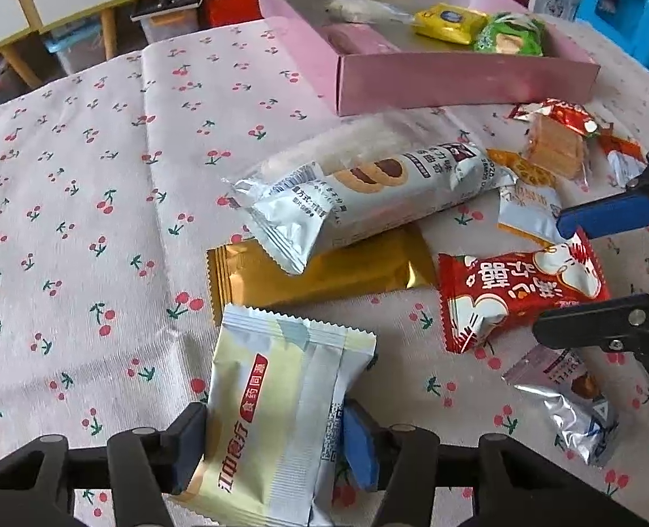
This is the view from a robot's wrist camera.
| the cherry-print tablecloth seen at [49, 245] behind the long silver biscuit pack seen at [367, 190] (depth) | 0.029m |
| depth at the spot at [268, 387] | 0.147m |
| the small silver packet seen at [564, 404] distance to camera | 0.150m |
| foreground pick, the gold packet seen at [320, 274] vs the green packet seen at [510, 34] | the gold packet |
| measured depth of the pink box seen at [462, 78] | 0.264m |
